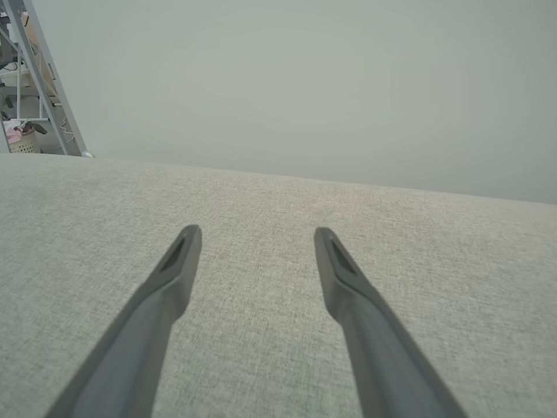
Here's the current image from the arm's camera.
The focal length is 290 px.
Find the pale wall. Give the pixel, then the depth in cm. 340,86, 44 centimetres
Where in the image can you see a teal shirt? Teal shirt not visible
